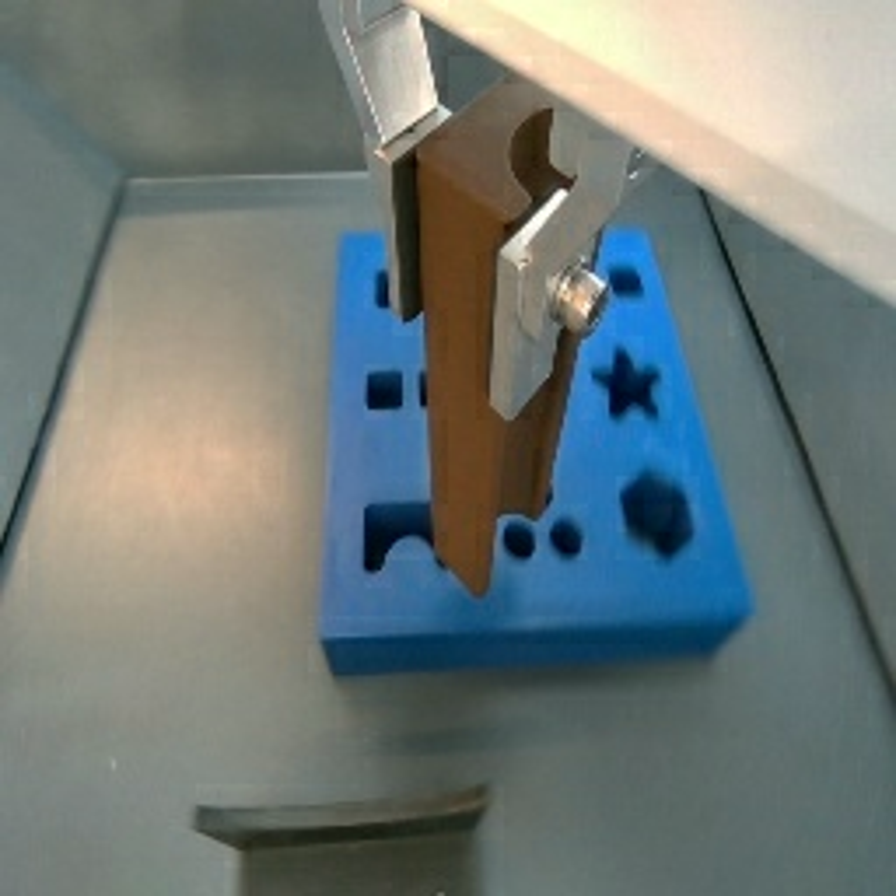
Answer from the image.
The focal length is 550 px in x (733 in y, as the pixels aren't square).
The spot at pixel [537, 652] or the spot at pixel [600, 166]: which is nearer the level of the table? the spot at pixel [537, 652]
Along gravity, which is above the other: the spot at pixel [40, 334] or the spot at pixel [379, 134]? the spot at pixel [379, 134]
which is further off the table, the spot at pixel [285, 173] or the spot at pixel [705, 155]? the spot at pixel [705, 155]
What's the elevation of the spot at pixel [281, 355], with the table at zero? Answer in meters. 0.000 meters
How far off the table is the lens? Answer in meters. 0.318 meters
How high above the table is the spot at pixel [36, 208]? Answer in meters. 0.037 meters
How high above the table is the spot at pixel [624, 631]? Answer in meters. 0.038 meters
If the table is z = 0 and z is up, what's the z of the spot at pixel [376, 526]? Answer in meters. 0.034 meters
